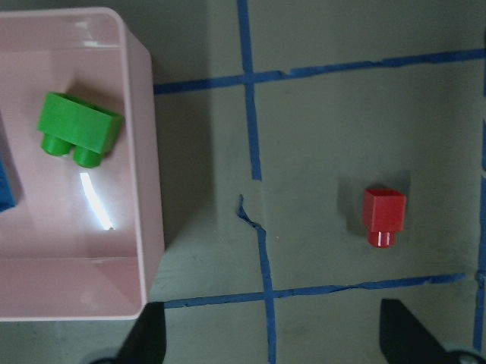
Seen from the gripper's frame, the fingertips reach the red block at <383, 206> by moving 4.7 inches to the right, 0.6 inches up and 7.0 inches forward.
From the end effector fingertips to the green block at <71, 121> it is 9.8 inches.
Getting the TCP in line with the blue block at <7, 201> takes 10.0 inches to the left and 0.6 inches up.
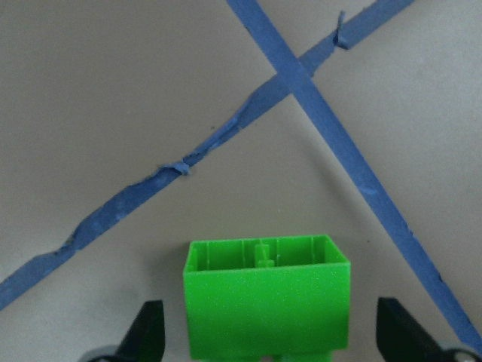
Seen from the gripper's frame, the fingertips reach the green block by moving 0.1 inches to the left, 0.7 inches up and 1.1 inches back.
